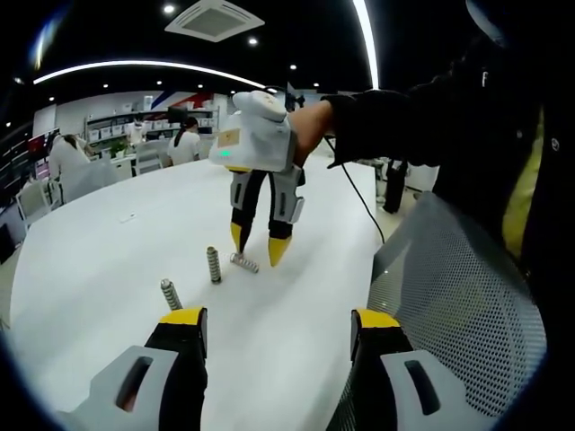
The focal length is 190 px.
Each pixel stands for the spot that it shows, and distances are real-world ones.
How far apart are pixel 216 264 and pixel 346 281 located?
19.6cm

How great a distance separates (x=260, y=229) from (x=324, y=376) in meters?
0.32

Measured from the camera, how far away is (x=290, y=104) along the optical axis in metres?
1.89

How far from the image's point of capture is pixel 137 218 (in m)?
0.40

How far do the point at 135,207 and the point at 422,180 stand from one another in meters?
4.98

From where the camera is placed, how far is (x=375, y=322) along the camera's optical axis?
86mm

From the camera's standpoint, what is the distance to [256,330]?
194 mm

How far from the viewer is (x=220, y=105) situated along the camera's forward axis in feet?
17.47

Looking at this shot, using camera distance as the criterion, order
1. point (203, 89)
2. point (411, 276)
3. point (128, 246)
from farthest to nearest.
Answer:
point (203, 89) → point (128, 246) → point (411, 276)

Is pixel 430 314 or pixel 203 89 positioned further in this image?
pixel 203 89

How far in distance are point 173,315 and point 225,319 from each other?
13.3cm

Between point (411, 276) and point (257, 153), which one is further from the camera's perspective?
point (411, 276)

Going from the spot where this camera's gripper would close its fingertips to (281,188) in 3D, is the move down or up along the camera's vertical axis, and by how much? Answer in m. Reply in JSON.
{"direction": "up", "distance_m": 0.098}

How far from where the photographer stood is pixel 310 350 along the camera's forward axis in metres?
0.17

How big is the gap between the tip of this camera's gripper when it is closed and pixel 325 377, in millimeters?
110

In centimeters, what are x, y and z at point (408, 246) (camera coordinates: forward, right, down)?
(27.6, 21.6, 4.0)

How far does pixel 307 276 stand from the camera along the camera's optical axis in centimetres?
28.8

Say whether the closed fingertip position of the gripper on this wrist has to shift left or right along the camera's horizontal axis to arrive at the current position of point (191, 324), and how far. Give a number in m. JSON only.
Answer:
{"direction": "left", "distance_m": 0.052}

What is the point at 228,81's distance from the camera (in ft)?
14.73

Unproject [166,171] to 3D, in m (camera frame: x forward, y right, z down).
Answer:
(0.925, -0.676, -0.299)

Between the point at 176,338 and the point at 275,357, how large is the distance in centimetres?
13.6

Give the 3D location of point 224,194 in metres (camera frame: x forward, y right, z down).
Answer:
(0.603, -0.196, -0.096)

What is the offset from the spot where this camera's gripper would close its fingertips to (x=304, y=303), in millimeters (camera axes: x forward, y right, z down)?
(122, 24, 49)

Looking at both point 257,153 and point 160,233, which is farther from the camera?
point 160,233

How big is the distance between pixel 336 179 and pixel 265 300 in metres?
0.84

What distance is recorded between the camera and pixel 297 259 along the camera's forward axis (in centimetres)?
32.6

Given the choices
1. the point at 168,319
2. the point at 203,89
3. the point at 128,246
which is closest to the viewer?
the point at 168,319
